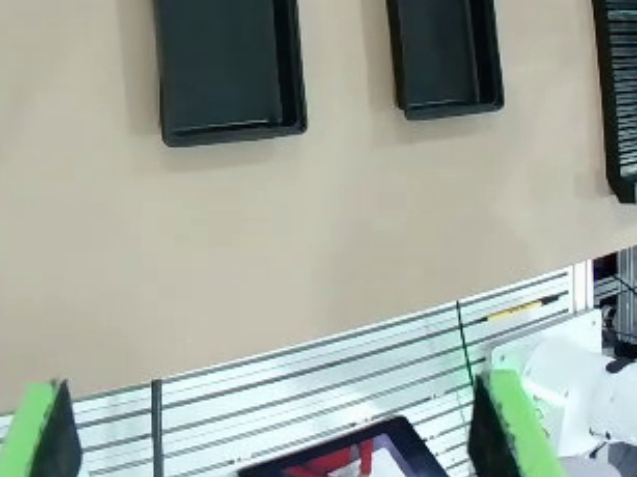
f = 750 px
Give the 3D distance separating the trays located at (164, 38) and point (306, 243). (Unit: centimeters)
Roughly 24.0 cm.
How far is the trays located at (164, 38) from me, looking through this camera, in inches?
About 23.6 in from the camera.
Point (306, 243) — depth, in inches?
28.4 in, roughly.
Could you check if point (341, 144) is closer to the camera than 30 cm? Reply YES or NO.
NO
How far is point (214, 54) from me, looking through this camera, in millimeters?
The depth is 648 mm.
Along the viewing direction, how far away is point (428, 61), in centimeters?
Point (428, 61) sits about 77.4 cm away.
